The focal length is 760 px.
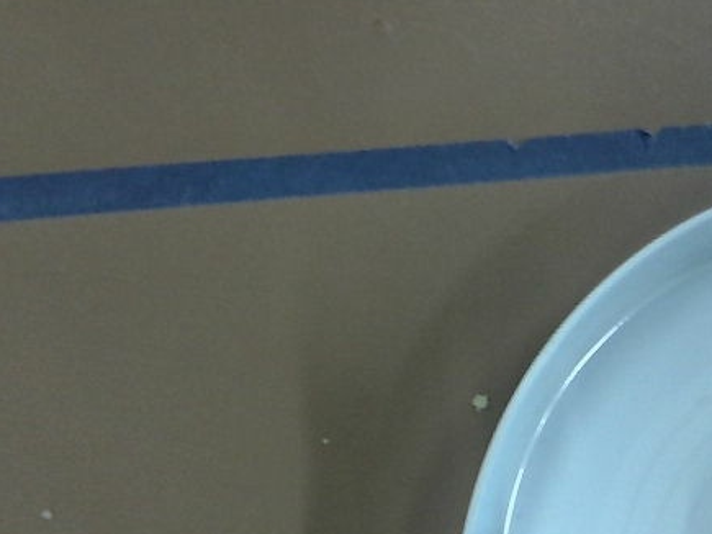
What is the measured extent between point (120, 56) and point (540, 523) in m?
0.14

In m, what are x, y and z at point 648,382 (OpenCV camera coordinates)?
(0.066, 0.026, 0.168)

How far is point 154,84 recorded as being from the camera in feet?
0.55

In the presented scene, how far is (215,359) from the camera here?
0.17 m

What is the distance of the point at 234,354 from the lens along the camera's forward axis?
0.17 metres

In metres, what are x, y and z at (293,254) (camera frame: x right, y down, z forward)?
(-0.014, -0.003, 0.167)

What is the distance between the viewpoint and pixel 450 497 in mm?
167

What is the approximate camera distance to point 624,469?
167 millimetres

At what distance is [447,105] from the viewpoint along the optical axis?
171 millimetres

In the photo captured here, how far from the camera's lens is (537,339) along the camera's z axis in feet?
0.56

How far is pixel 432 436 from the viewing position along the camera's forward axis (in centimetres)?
16.7

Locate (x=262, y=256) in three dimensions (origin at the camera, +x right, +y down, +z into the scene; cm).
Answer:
(-2.0, -0.2, 16.7)

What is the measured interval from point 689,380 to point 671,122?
0.06 metres

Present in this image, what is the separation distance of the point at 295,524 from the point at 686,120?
0.418 feet

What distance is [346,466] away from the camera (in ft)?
0.54

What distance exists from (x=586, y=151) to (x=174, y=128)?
0.09 m

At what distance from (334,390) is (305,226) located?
3.6cm
